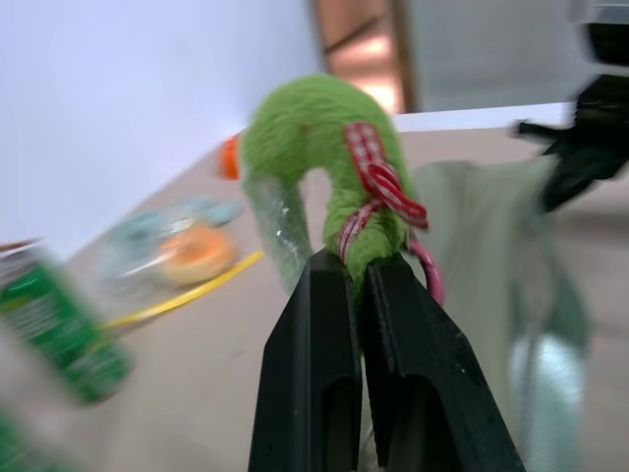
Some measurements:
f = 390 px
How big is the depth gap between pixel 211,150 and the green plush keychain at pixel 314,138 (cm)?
Pixel 211,150 sits 74.1cm further back.
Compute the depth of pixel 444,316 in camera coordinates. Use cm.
6.7cm or so.
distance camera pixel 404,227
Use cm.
Somewhere near 8.6cm.
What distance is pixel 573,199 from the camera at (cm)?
About 23.8cm from the camera.
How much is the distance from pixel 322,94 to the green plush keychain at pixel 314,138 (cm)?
It's about 1.1cm.
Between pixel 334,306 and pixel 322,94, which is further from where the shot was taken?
My answer is pixel 322,94.
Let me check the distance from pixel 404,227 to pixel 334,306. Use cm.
The distance is about 2.8cm.
